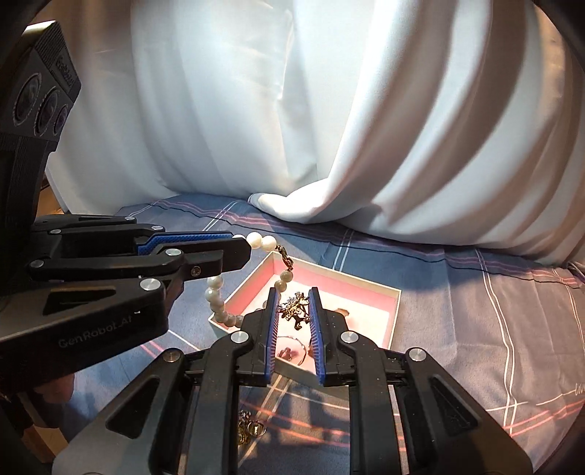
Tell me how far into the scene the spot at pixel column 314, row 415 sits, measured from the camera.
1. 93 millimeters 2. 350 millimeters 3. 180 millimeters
3. 180 millimeters
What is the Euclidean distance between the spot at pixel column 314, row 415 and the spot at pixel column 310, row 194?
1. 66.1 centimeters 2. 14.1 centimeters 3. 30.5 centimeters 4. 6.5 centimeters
3. 30.5 centimeters
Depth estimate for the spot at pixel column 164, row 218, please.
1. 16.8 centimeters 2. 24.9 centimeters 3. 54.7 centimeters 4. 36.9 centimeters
3. 54.7 centimeters
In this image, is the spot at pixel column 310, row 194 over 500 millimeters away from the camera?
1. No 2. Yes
1. No
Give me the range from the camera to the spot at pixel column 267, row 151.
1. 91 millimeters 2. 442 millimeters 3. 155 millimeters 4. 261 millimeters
2. 442 millimeters
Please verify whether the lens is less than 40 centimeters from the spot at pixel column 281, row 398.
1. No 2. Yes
2. Yes
